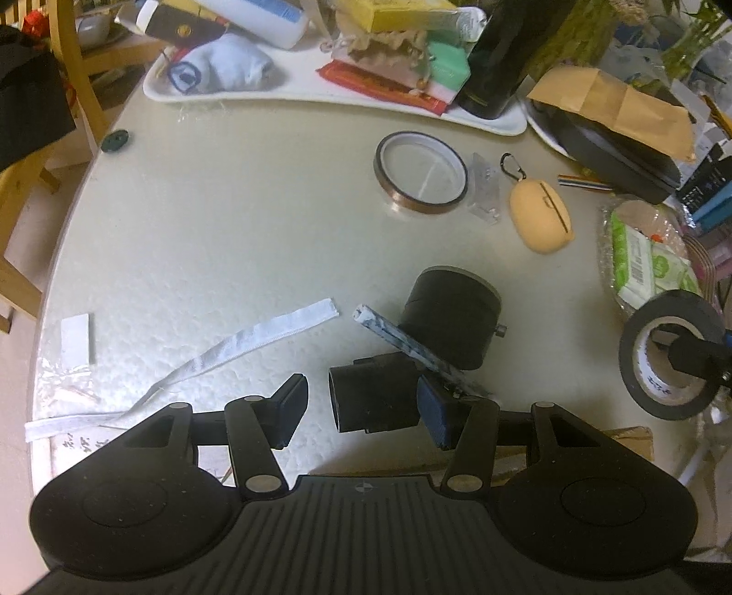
I want to know how far the tabletop at 229,220 is from the camera.
about 23.3 centimeters
Find a small black block. Give the pixel, then the depth in cm.
373,401, 17.3 centimeters
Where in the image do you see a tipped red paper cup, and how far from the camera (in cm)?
no tipped red paper cup visible
Locate a marbled blue-and-white stick with one point.
412,350
